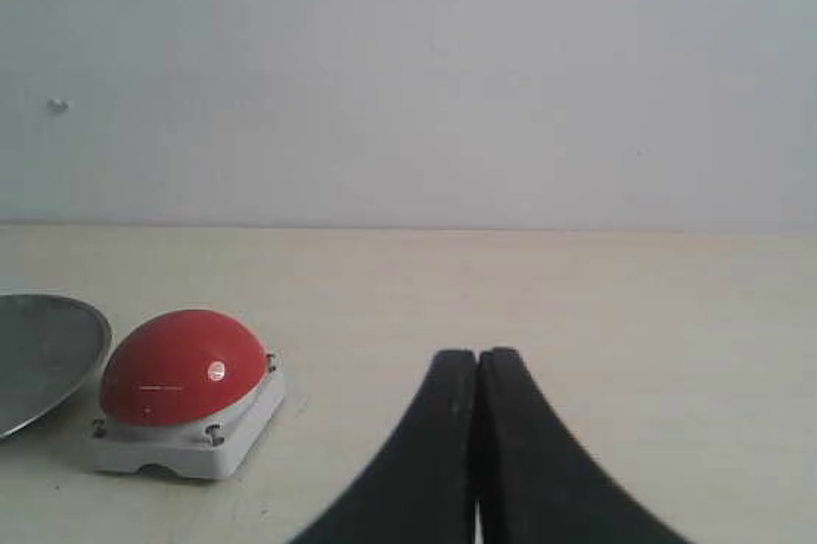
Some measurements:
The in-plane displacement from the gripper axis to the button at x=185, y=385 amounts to 15 cm left and 16 cm down.
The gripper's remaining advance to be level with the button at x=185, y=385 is 24 cm.
